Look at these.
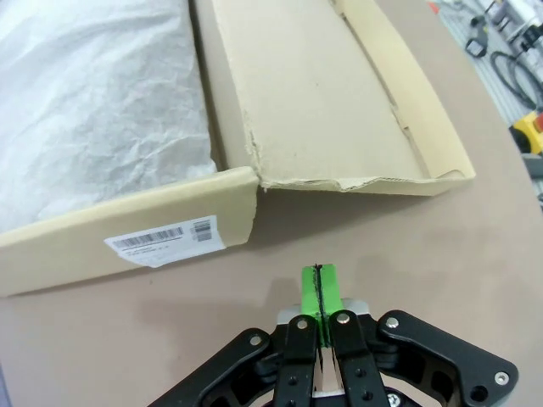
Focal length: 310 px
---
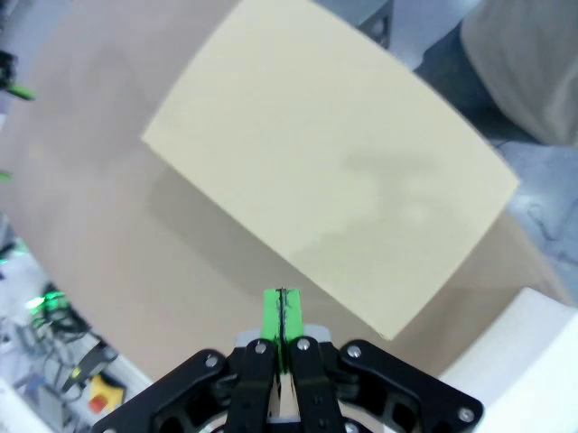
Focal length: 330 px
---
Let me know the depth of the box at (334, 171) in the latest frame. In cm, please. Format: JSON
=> {"answer_cm": 29.4}
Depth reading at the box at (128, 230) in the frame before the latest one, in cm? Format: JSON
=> {"answer_cm": 11.2}
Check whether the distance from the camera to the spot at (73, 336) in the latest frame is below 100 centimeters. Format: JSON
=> {"answer": true}
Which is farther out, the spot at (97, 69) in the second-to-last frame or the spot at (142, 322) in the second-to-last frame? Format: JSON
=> {"answer": "spot at (142, 322) in the second-to-last frame"}
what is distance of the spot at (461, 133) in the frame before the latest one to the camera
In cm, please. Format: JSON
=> {"answer_cm": 29.6}
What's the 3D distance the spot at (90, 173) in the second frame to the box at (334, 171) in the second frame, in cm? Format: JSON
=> {"answer_cm": 39.8}
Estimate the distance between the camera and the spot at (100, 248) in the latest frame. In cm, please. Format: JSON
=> {"answer_cm": 47.3}
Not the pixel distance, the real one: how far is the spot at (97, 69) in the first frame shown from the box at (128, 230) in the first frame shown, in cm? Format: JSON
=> {"answer_cm": 11.7}
